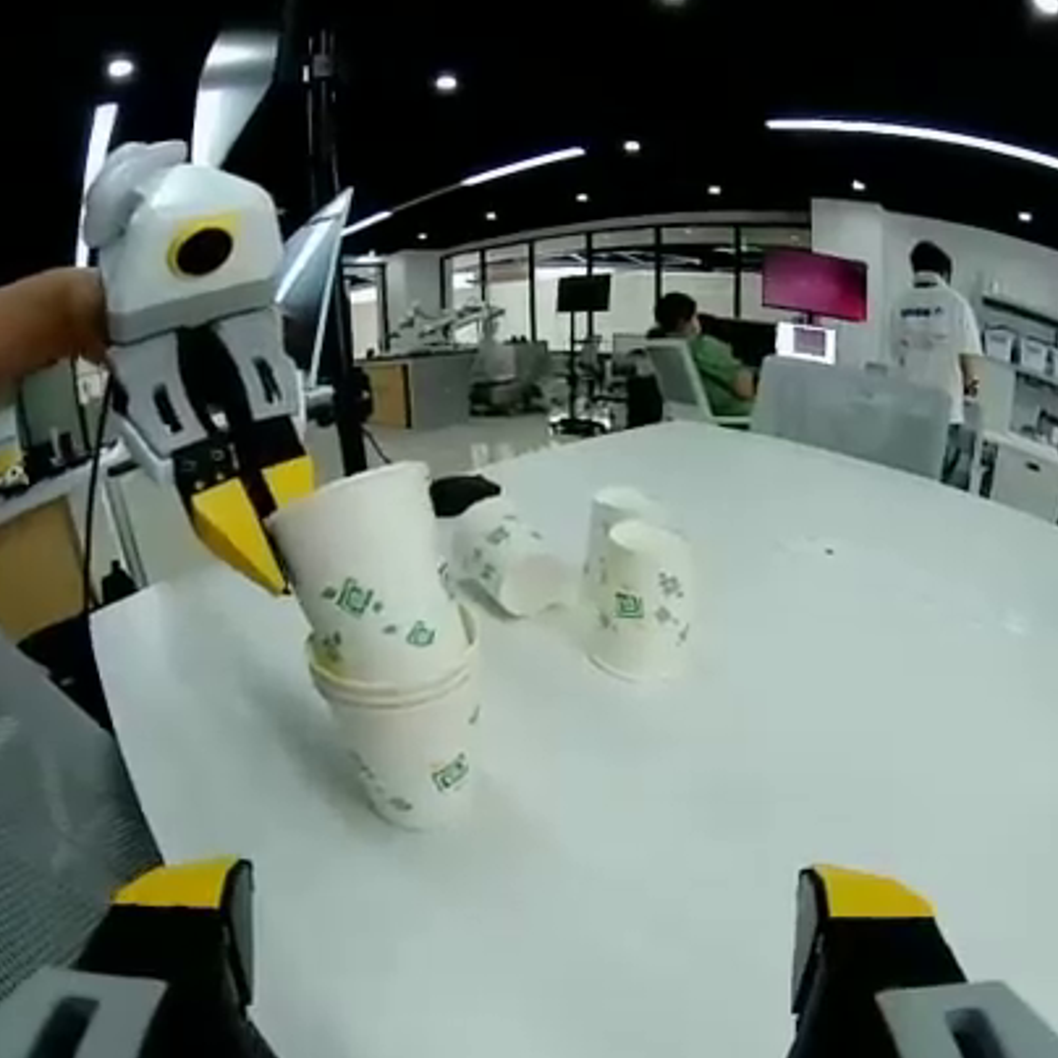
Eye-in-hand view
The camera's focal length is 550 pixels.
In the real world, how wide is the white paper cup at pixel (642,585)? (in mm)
The physical width of the white paper cup at pixel (642,585) comes out to 61 millimetres.
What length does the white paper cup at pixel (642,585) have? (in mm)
The length of the white paper cup at pixel (642,585) is about 98 millimetres.
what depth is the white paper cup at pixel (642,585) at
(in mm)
The camera is separated from the white paper cup at pixel (642,585) by 321 millimetres.
